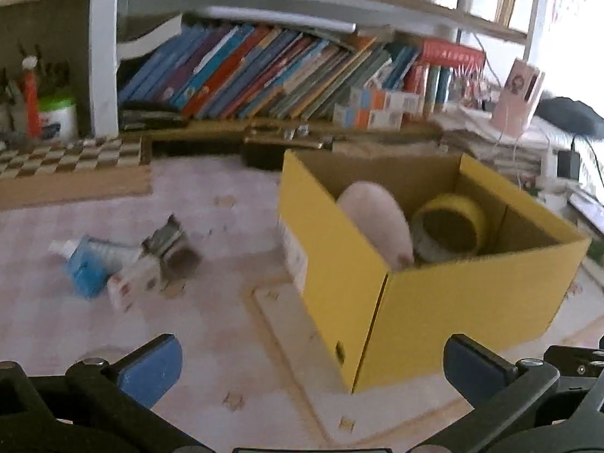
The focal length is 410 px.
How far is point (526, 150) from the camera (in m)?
0.75
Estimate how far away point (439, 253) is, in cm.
47.7
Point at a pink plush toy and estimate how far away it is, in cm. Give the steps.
Pixel: (369, 206)
Edges: (351, 184), (413, 257)
Apparent size = √((413 − 351)² + (257 − 184)²) = 96 px
Actual size ≈ 9.6 cm
Depth = focal length × actual size ÷ apparent size = 410 × 9.6 ÷ 96 = 41.0 cm
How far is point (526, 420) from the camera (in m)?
0.07
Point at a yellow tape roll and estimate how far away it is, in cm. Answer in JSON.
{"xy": [448, 229], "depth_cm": 46.5}
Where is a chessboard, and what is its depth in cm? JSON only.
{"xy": [52, 172], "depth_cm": 47.4}
